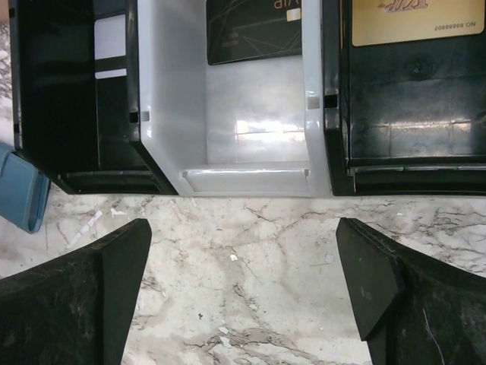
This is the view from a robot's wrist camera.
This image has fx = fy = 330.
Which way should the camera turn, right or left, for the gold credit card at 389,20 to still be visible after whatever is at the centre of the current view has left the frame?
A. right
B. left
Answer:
A
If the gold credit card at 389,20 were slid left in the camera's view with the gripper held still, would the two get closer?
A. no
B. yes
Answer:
B
